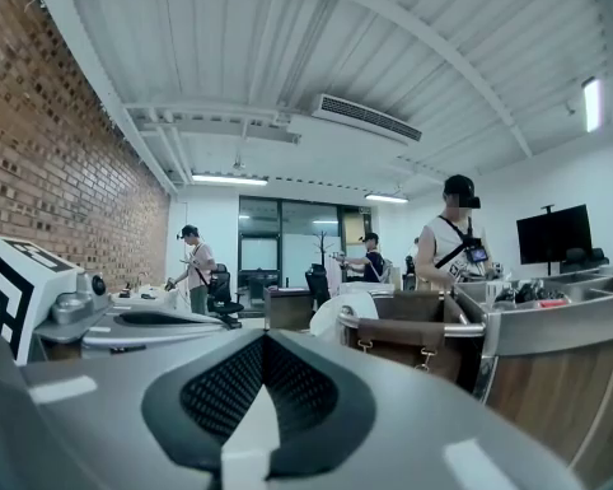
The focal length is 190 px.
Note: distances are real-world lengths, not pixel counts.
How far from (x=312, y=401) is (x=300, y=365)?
0.66 inches

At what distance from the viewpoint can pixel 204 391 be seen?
0.06 meters

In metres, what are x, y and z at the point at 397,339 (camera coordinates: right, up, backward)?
(0.203, -0.205, -0.395)

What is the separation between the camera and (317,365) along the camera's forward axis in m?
0.08

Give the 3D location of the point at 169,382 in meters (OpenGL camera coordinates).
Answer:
(-0.045, -0.050, -0.050)

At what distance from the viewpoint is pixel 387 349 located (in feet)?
1.33

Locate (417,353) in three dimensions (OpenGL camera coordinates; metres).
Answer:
(0.242, -0.229, -0.368)

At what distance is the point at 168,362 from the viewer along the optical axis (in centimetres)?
6.0

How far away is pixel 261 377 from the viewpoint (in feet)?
0.34

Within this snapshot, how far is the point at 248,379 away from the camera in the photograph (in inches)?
3.59

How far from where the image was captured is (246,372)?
0.290 ft

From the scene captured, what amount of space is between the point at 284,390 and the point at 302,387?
0.02 m

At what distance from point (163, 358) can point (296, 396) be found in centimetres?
6.5

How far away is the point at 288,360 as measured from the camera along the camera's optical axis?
0.09m

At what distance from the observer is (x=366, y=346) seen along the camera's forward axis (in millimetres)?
432
